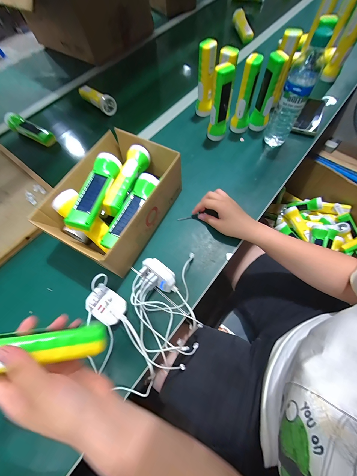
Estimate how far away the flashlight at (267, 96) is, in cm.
49.4
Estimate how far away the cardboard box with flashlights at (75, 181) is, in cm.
41.6
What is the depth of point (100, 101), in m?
0.64
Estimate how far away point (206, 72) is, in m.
0.52
